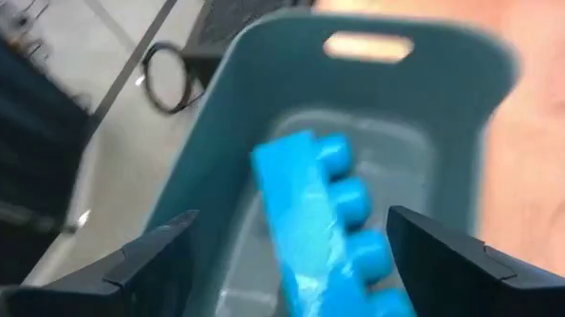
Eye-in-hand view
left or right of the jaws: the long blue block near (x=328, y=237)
right
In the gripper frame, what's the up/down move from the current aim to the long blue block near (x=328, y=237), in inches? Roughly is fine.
down 1 in
